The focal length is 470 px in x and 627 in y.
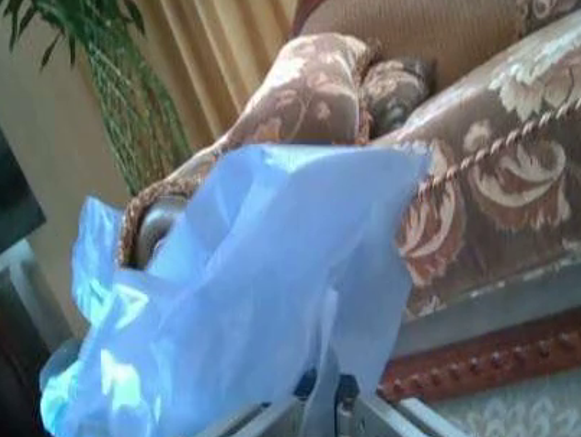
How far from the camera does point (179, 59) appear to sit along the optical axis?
2835mm

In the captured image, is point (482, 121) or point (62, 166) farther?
point (62, 166)

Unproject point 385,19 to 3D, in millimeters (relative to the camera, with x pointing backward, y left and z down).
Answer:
(-1572, -318, -497)

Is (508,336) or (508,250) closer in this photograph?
(508,250)

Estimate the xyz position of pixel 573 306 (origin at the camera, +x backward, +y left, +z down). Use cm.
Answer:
(-80.4, -48.9, 11.4)

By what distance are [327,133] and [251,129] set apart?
174mm

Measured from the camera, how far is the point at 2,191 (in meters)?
2.103

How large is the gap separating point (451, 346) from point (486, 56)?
820 millimetres

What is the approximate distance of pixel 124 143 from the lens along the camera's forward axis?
6.744ft

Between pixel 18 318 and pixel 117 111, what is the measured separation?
826mm

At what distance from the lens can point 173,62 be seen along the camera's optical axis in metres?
2.831

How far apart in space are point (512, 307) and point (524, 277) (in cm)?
12.0

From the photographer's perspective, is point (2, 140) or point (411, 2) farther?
point (2, 140)

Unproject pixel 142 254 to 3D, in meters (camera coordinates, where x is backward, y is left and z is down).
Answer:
(-1.080, 0.342, 0.063)

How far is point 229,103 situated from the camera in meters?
2.860

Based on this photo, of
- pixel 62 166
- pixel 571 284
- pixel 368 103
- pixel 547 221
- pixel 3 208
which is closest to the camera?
pixel 547 221

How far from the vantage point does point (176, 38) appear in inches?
110.26

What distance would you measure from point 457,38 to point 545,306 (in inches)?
33.21

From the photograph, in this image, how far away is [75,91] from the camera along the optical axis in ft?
8.258

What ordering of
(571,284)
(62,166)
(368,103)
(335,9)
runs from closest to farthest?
(571,284), (368,103), (335,9), (62,166)

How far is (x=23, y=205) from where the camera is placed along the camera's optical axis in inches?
85.35

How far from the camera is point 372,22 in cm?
159.5

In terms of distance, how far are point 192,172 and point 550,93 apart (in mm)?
719
